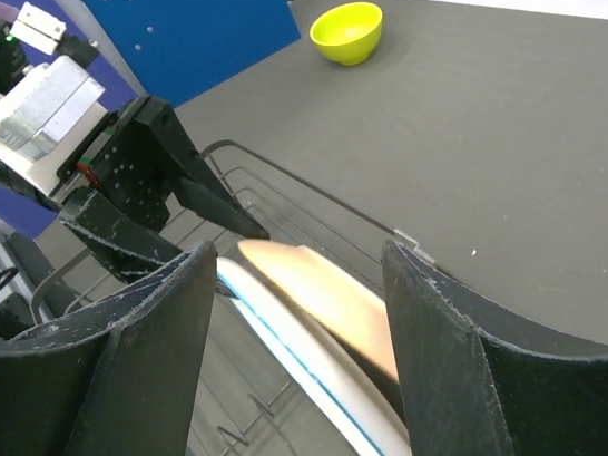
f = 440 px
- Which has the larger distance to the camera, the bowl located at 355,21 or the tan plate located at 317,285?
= bowl
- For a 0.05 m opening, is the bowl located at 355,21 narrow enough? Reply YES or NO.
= NO
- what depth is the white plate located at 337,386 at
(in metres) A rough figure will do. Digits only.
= 0.19
